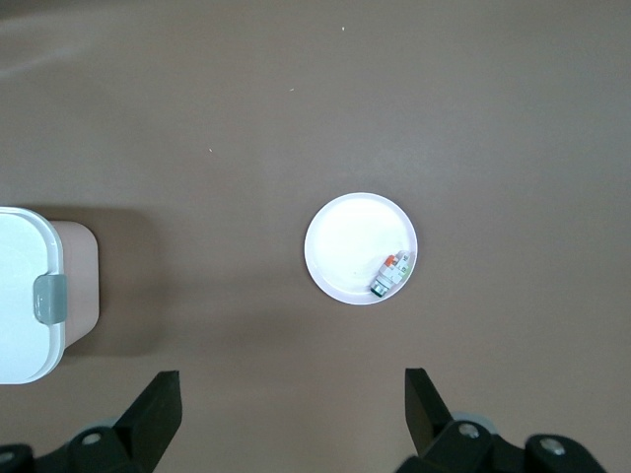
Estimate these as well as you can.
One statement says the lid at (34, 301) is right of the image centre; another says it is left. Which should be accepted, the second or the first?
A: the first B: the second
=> B
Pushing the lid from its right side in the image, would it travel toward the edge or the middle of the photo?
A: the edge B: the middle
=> A
